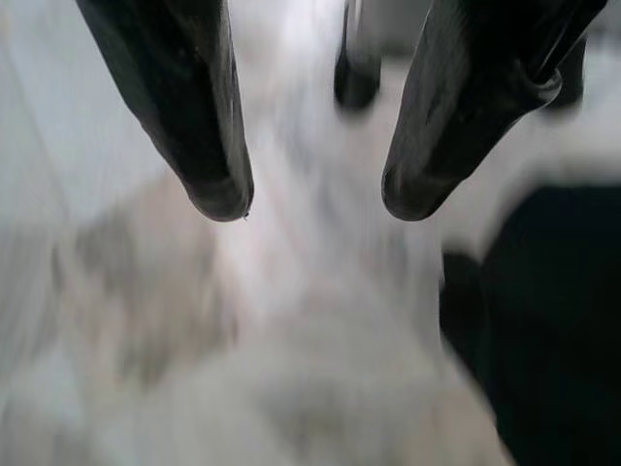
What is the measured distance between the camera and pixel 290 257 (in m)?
0.630

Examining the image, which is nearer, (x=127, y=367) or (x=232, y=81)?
(x=232, y=81)

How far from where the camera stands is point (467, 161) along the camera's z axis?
0.073 meters

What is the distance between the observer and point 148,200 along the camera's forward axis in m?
0.627

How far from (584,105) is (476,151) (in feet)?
2.156

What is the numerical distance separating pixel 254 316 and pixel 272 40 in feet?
1.420

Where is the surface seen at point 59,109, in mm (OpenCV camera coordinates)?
(-400, -200, 618)

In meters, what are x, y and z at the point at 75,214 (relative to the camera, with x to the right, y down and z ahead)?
(-0.386, -0.034, 0.634)

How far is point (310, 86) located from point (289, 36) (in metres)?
0.079

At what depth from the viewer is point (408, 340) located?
64.1 centimetres

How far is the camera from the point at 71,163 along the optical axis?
0.626 metres

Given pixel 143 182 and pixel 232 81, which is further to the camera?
pixel 143 182

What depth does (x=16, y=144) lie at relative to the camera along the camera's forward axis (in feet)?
2.057

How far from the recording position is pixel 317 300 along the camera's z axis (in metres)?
0.637

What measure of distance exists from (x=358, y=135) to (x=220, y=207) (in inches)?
21.33

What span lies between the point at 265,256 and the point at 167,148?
56.8cm

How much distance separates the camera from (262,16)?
1.917 ft

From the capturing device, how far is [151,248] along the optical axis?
635 mm

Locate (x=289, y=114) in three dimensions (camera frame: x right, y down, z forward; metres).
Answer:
(-0.032, -0.187, 0.603)

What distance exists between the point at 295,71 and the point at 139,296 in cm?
44.2
